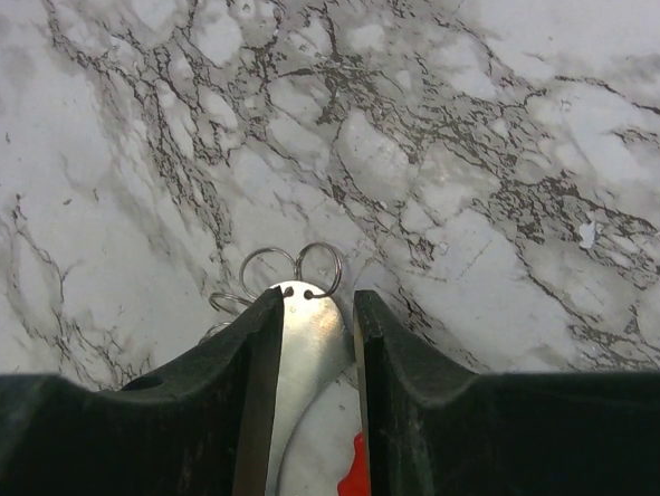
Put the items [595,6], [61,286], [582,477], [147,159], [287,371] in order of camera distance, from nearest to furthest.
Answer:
[582,477]
[595,6]
[287,371]
[147,159]
[61,286]

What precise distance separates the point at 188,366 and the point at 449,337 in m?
0.114

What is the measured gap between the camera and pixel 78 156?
226mm

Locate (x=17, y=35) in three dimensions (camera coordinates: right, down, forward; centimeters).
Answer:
(-16.8, -11.4, 23.6)

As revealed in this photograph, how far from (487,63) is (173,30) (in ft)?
0.466

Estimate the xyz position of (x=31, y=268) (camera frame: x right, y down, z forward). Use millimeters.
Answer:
(-163, 11, 240)

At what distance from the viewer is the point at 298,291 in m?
0.188

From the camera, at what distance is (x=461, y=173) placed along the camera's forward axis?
0.165 m

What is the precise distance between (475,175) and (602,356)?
3.09 inches

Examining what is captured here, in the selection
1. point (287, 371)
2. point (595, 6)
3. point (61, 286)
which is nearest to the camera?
point (595, 6)

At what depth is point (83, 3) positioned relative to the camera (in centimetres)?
22.0

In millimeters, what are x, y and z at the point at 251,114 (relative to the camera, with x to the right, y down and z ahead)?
(-34, -58, 192)

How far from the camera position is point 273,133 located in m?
0.189

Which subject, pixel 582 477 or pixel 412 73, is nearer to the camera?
pixel 582 477

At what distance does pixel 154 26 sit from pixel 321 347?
6.63 inches

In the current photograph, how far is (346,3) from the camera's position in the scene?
17.6 cm

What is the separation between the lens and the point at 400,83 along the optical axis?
17.1 cm

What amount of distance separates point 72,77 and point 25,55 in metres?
0.036

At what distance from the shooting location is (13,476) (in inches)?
1.21

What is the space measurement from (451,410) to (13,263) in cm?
27.5

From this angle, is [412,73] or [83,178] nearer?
[412,73]

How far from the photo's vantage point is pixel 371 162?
0.577 ft

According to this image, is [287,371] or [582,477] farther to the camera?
[287,371]
